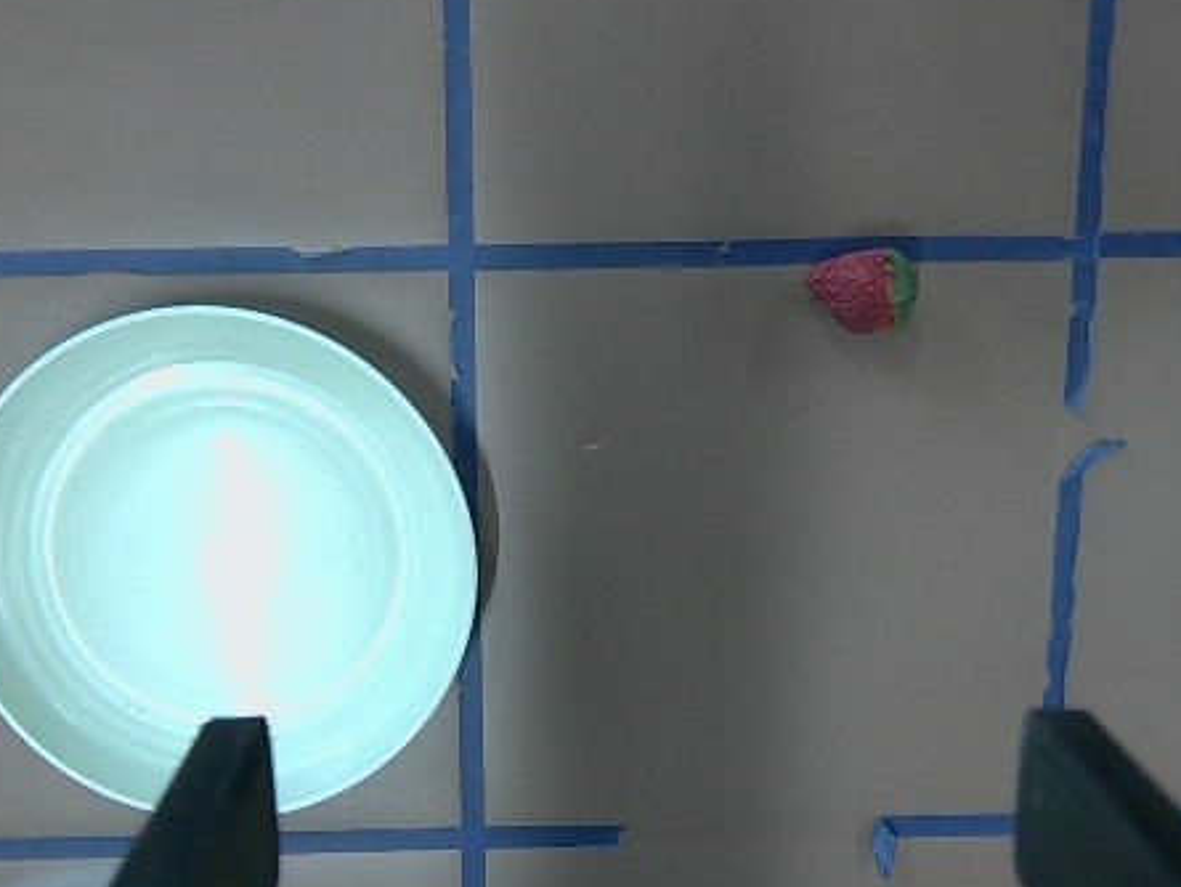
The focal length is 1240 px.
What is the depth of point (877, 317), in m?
0.44
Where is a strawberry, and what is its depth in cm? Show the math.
Position in the image: (866, 288)
Endpoints: (818, 300), (918, 284)
Span in the image = sqrt((918 - 818)^2 + (300 - 284)^2) = 101 px
True span ≈ 3.5 cm
Depth = focal length * true span / span in the image = 1240 * 3.5 / 101 = 43.0 cm
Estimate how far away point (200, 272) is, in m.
0.47
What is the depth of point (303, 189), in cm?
46.2
